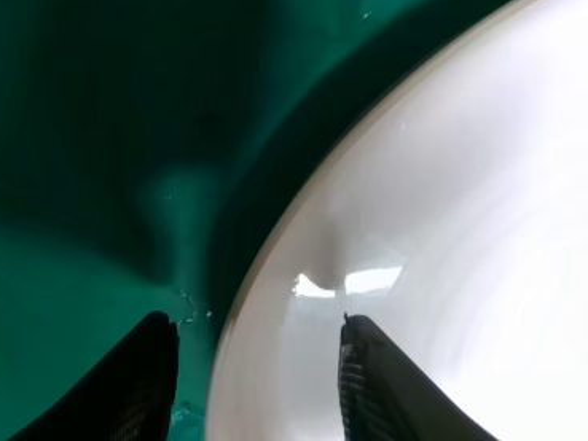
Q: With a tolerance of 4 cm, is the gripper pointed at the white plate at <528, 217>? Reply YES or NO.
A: NO
